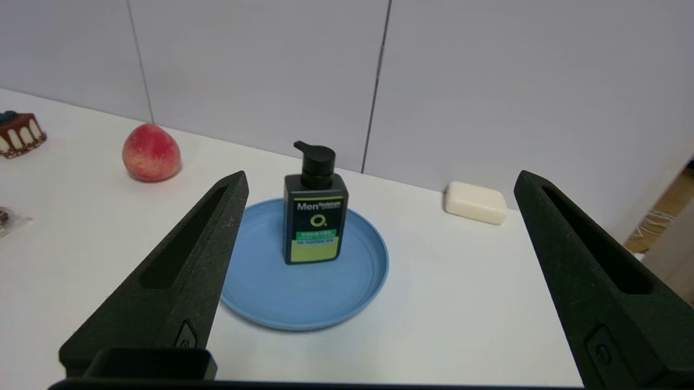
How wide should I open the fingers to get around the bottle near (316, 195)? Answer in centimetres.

6.4

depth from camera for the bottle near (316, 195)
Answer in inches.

13.8

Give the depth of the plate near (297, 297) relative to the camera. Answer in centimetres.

37.0

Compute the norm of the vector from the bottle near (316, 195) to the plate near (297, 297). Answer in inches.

4.4

